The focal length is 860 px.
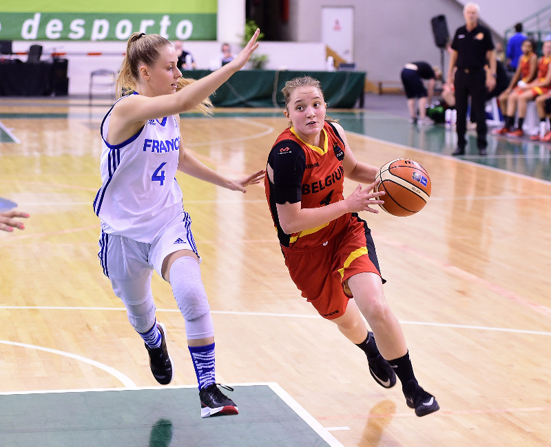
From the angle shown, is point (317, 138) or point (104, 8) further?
point (104, 8)

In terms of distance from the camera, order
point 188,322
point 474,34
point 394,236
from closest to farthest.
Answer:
point 188,322
point 394,236
point 474,34

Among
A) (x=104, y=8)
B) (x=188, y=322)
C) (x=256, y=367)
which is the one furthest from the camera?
(x=104, y=8)

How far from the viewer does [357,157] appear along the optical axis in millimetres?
12109

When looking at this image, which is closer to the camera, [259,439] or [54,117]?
[259,439]

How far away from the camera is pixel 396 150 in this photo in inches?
513

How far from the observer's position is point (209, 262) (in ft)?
21.8

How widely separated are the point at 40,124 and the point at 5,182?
20.1ft

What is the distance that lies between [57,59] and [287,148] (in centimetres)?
1987

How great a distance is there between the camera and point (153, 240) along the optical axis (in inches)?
142

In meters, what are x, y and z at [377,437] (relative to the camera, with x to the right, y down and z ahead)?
(0.43, 0.91, 3.65)

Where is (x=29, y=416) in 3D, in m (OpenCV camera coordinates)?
(-1.06, 0.83, 3.71)

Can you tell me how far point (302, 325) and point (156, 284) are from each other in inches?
52.2

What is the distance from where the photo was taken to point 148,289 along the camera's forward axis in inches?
154

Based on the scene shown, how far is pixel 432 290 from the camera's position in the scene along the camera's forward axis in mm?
5930

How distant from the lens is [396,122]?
17516 mm

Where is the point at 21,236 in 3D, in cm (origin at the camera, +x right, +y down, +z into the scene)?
(-221, 11, 748)

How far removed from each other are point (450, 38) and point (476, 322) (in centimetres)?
1941

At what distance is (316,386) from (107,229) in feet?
4.33

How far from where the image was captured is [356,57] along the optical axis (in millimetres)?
27203

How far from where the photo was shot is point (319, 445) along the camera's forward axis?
346cm

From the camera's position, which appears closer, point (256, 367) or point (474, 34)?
point (256, 367)

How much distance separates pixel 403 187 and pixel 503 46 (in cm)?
1963
